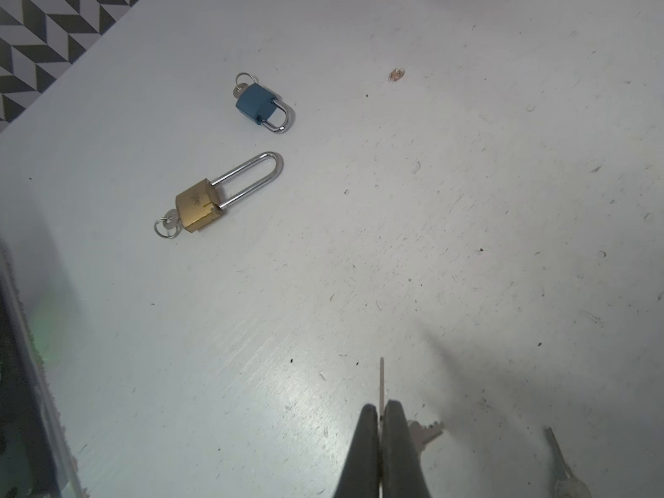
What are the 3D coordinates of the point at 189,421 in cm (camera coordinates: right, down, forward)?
(-8.6, 10.0, 18.1)

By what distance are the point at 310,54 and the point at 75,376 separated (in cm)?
29.0

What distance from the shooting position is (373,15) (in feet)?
0.783

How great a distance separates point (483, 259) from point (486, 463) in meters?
0.096

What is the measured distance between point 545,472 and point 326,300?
13.4 centimetres

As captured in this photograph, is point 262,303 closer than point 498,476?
No

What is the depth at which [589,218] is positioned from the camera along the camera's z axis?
13.5cm

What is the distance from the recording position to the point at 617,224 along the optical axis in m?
0.129

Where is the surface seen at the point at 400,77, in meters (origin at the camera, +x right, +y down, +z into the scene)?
(0.053, -0.119, 0.209)

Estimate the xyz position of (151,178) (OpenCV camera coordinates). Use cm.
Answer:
(-15.0, -5.5, 26.5)

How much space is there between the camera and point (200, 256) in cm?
22.0

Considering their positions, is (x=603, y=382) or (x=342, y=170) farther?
(x=342, y=170)

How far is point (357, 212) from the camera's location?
7.31 inches

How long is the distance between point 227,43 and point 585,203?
1.048 ft

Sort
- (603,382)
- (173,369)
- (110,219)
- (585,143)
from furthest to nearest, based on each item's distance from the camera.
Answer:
(110,219) > (173,369) > (585,143) > (603,382)

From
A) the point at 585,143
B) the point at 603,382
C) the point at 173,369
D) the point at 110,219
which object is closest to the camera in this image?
the point at 603,382

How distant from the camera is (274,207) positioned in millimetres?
211

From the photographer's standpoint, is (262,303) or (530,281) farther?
(262,303)

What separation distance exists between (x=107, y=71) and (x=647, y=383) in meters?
0.499

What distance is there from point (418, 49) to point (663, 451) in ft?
0.859

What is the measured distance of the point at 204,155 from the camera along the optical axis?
0.829 feet

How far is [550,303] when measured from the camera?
13.0 cm

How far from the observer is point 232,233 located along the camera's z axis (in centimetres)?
21.6
